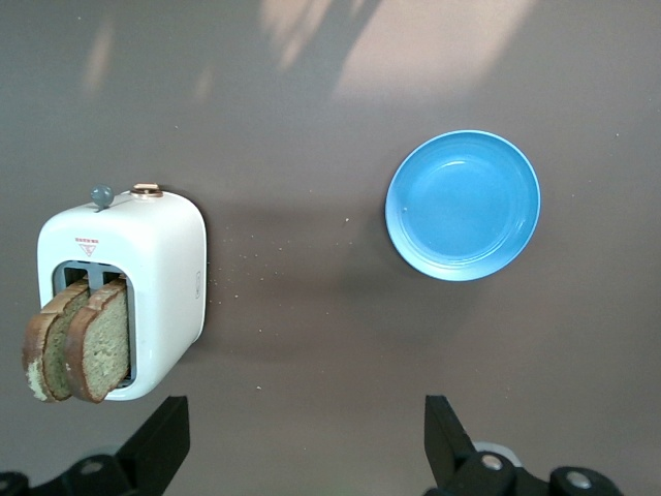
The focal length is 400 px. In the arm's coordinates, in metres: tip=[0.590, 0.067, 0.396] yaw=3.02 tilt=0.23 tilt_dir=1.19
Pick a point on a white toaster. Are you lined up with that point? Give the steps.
White toaster: pixel (155, 264)
Spot straight below the gripper: (342, 207)
Error right in the picture ≈ -0.195 m
Error up in the picture ≈ -0.027 m
Picture right, in the arm's axes = (cos(yaw), sin(yaw)) = (cos(3.02), sin(3.02)) = (-0.993, 0.121)
Picture up, in the arm's axes = (-sin(yaw), cos(yaw)) = (-0.121, -0.993)
Move = error right × picture right + error up × picture up = -0.195 × (-0.993, 0.121) + (-0.027) × (-0.121, -0.993) = (0.197, 0.003) m
Goal = tip + move = (0.590, 0.067) + (0.197, 0.003) = (0.787, 0.070) m
Distance to move = √(0.197² + 0.003²) = 0.197 m
Lined up (within 0.02 m)? 0.197 ≥ 0.02, so no
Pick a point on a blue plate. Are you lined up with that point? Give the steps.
Blue plate: pixel (463, 205)
Spot straight below the gripper: (342, 207)
Error right in the picture ≈ 0.162 m
Error up in the picture ≈ 0.003 m
Picture right, in the arm's axes = (cos(yaw), sin(yaw)) = (cos(3.02), sin(3.02)) = (-0.993, 0.121)
Picture up, in the arm's axes = (-sin(yaw), cos(yaw)) = (-0.121, -0.993)
Move = error right × picture right + error up × picture up = 0.162 × (-0.993, 0.121) + 0.003 × (-0.121, -0.993) = (-0.161, 0.017) m
Goal = tip + move = (0.590, 0.067) + (-0.161, 0.017) = (0.429, 0.084) m
Distance to move = √((-0.161)² + 0.017²) = 0.162 m
Lined up (within 0.02 m)? 0.162 ≥ 0.02, so no
